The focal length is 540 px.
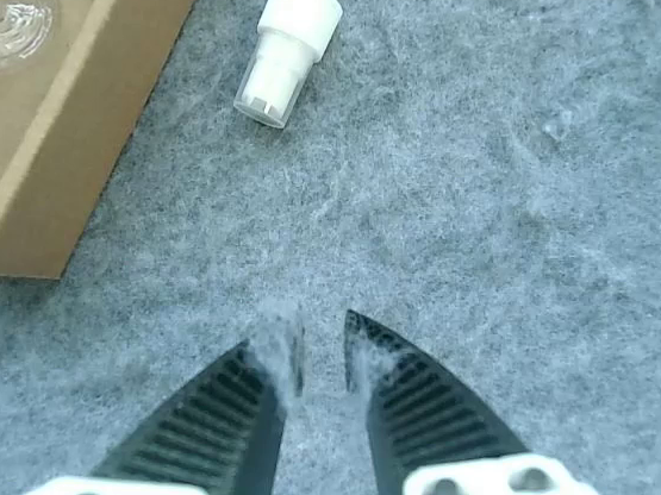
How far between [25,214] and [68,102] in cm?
3.3

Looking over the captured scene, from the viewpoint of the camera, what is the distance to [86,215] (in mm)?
174

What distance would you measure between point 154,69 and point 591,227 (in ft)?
0.479

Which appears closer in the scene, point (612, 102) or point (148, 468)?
point (148, 468)

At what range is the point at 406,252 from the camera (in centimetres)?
16.9

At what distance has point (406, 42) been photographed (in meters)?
0.178

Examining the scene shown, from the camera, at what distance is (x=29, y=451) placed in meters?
0.172

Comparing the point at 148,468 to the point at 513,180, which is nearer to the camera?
the point at 148,468

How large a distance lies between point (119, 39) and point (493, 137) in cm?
11.5

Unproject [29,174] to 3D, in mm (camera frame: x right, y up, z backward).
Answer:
(-78, 19, -141)

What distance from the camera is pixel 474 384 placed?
6.38 inches

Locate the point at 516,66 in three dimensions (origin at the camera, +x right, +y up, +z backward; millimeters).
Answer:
(60, 58, -173)

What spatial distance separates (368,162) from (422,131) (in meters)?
0.020

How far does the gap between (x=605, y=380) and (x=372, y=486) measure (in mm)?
76

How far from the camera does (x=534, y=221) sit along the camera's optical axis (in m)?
0.166

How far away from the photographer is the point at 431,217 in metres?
0.170

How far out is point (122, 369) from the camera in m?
0.173

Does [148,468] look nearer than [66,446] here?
Yes

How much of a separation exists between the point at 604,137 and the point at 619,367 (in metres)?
0.070

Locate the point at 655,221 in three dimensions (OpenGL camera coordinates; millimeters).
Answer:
(98, 8, -163)

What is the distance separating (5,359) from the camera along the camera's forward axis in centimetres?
17.7
